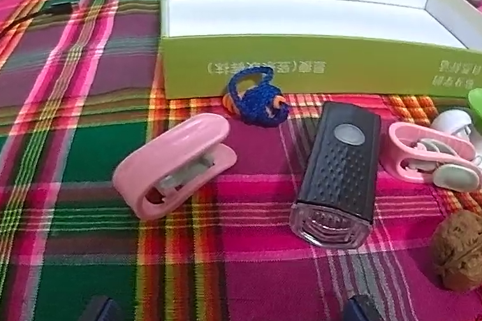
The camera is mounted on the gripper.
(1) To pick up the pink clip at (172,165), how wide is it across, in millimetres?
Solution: 25 millimetres
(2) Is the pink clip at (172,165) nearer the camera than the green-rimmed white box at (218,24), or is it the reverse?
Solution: the pink clip
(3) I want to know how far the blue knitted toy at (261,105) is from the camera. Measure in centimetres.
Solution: 17.1 centimetres
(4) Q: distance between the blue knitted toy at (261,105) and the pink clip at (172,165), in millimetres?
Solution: 59 millimetres
